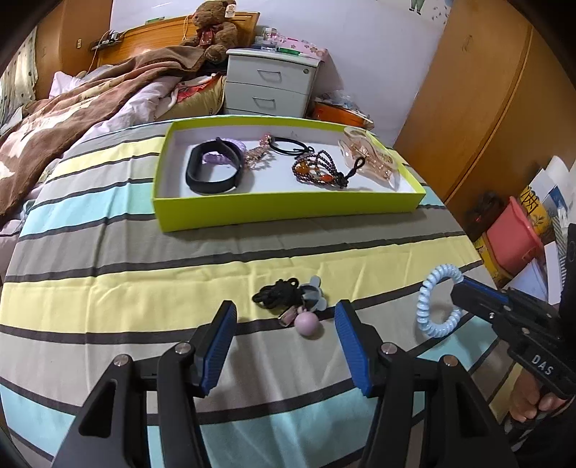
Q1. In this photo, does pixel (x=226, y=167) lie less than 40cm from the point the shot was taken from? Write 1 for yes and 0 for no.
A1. 1

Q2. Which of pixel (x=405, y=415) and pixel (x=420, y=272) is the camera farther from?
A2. pixel (x=420, y=272)

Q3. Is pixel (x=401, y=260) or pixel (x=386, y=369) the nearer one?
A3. pixel (x=386, y=369)

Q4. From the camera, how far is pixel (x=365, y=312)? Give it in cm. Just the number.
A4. 15.2

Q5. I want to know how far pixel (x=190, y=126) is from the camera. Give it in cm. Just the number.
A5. 22.2

